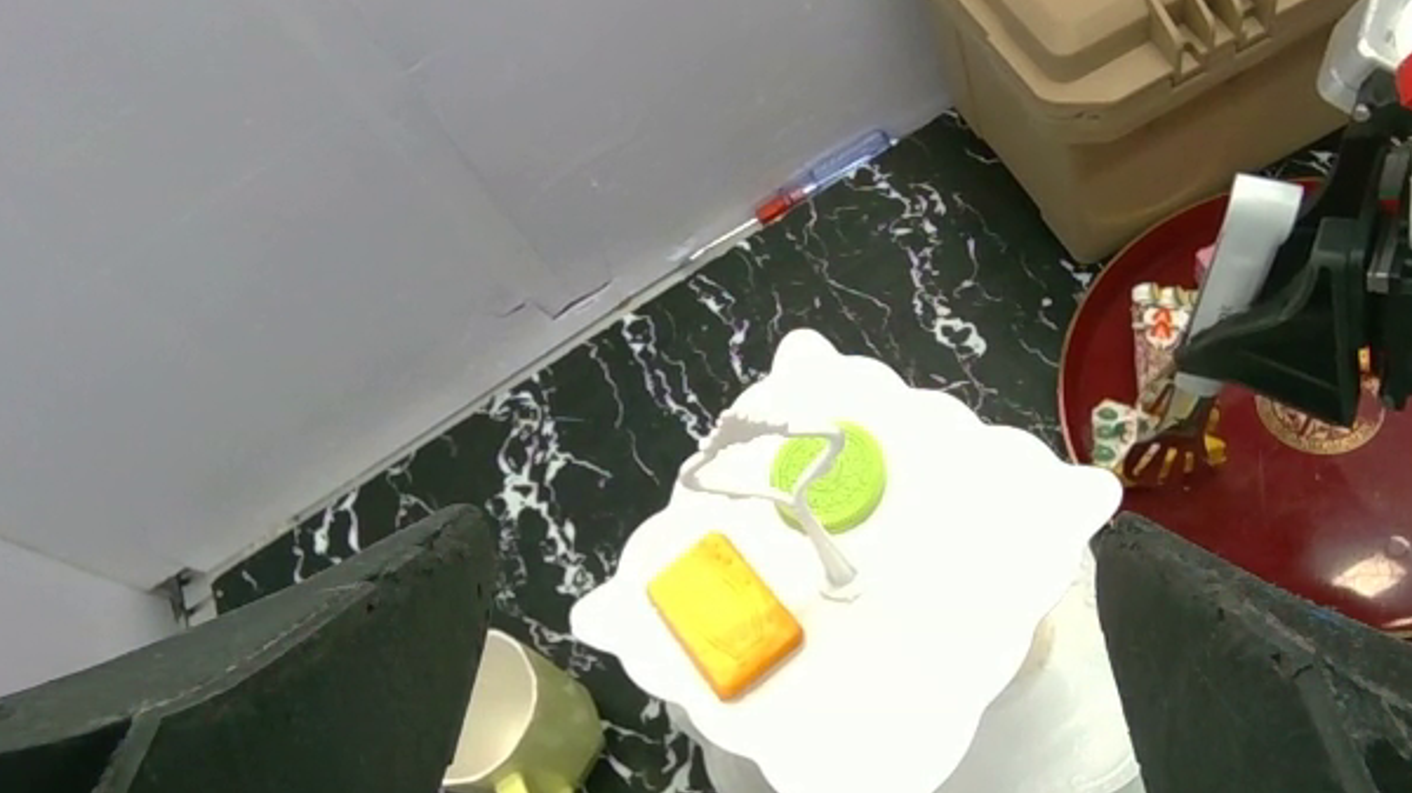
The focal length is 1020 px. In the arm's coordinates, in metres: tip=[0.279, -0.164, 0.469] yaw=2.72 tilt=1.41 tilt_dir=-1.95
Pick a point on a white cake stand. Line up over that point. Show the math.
White cake stand: pixel (935, 629)
Where the gripper would land: (952, 767)
Error right in the picture ≈ -0.004 m
Error up in the picture ≈ 0.045 m
Picture right, in the arm's axes = (cos(yaw), sin(yaw)) = (cos(2.72), sin(2.72)) = (-0.912, 0.409)
Picture up, in the arm's axes = (-sin(yaw), cos(yaw)) = (-0.409, -0.912)
Move = error right × picture right + error up × picture up = -0.004 × (-0.912, 0.409) + 0.045 × (-0.409, -0.912) = (-0.015, -0.043) m
New position = tip + move = (0.279, -0.164) + (-0.015, -0.043) = (0.264, -0.207) m
Distance to move = √((-0.015)² + (-0.043)²) = 0.046 m
Lined up before the move (within 0.02 m)? 0.046 ≥ 0.02, so no
